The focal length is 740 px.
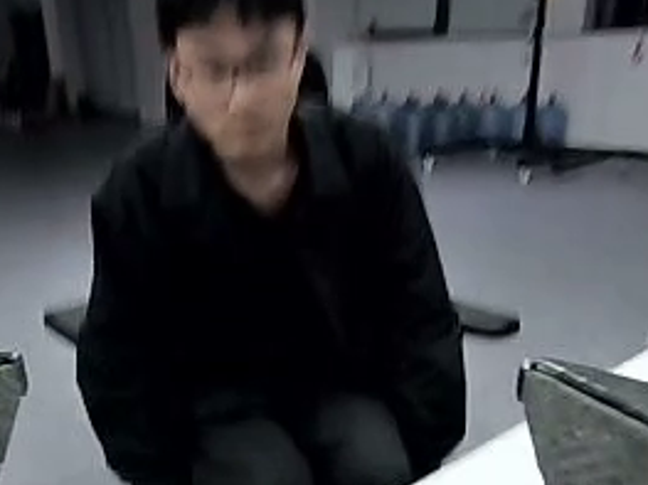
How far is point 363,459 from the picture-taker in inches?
35.94

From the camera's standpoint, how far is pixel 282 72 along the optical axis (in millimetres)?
820

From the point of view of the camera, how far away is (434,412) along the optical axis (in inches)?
38.04

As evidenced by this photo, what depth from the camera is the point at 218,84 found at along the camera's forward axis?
2.649 feet

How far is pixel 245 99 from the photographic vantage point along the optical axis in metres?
0.807

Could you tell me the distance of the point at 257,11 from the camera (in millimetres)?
795

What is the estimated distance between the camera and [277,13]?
80.9 centimetres

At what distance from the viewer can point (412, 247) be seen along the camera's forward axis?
95.8cm

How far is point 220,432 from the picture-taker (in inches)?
37.01
